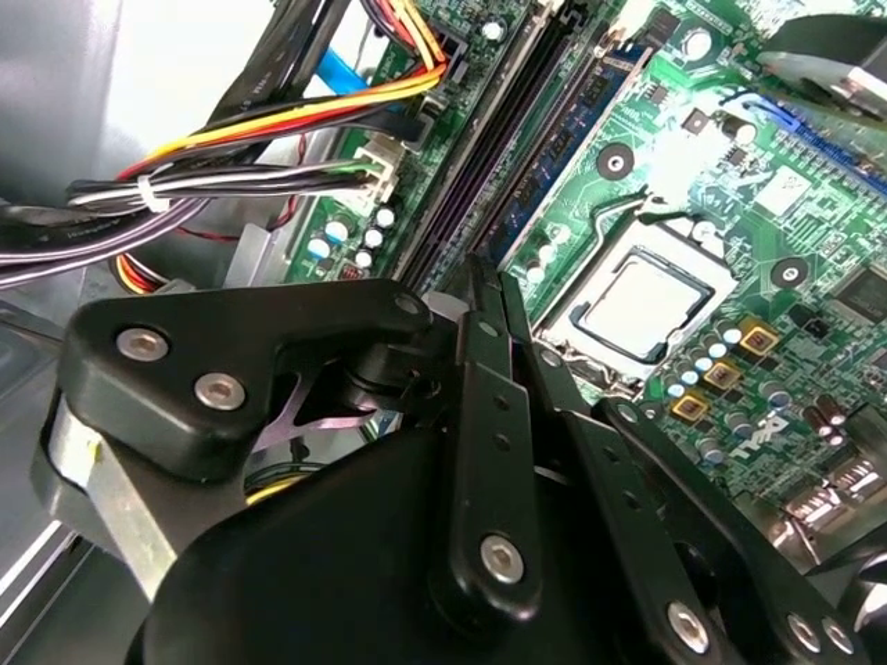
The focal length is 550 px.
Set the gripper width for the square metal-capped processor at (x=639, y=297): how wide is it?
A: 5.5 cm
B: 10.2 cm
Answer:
A
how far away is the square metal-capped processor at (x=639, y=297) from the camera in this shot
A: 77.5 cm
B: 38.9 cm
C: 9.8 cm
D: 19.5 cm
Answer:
D
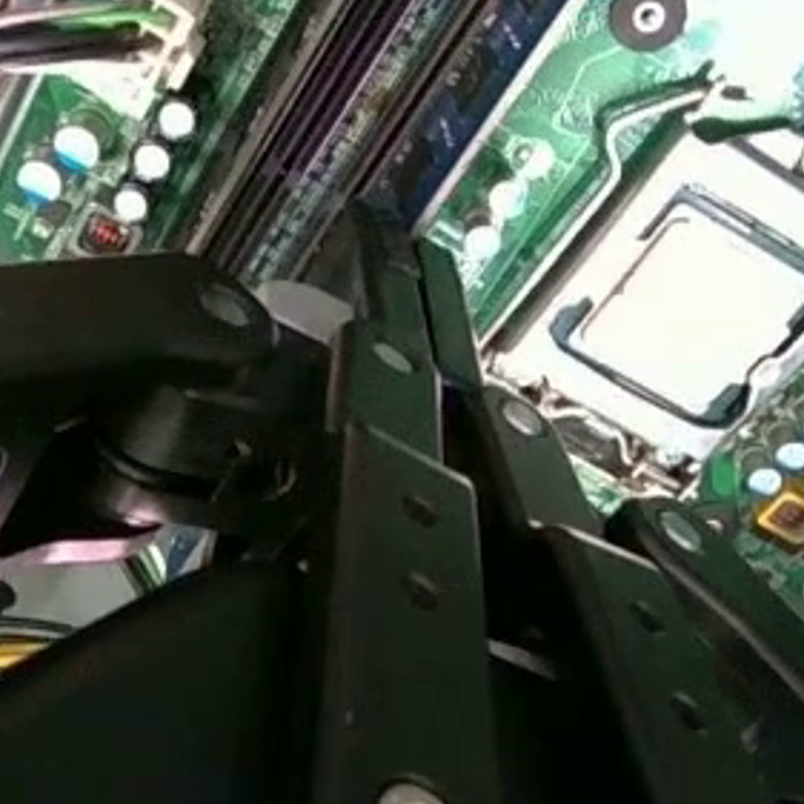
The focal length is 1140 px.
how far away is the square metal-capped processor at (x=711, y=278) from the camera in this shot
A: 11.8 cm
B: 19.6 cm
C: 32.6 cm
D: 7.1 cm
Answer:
B
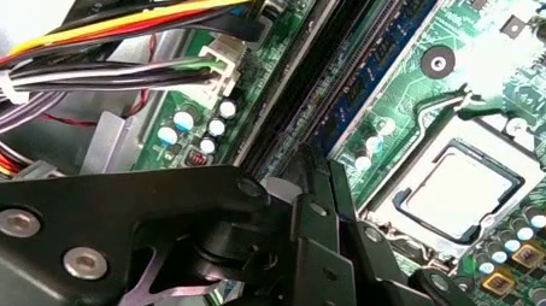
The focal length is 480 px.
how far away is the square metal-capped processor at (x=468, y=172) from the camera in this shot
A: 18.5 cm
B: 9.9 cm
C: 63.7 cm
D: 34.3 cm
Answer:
A
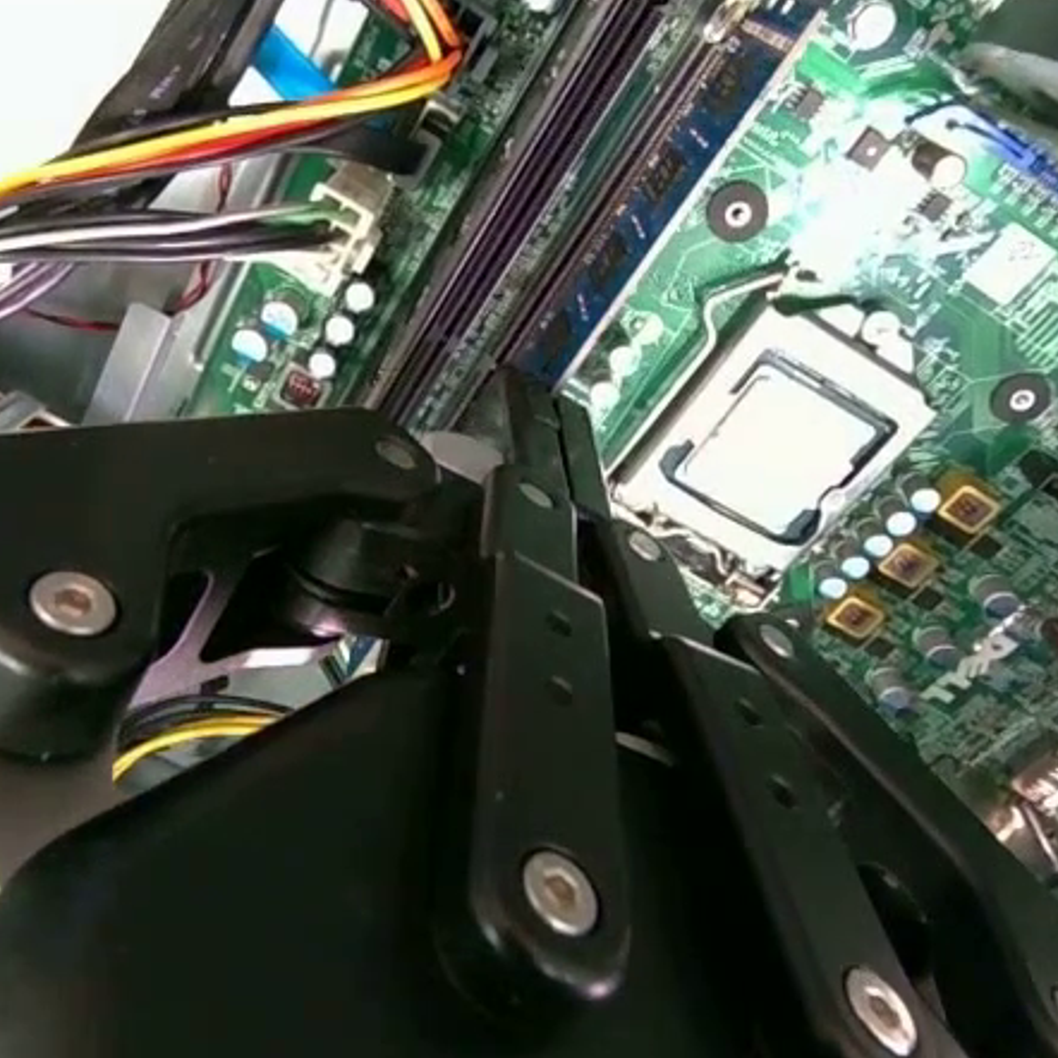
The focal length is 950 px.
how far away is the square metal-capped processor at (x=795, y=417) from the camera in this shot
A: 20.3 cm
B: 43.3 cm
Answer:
A
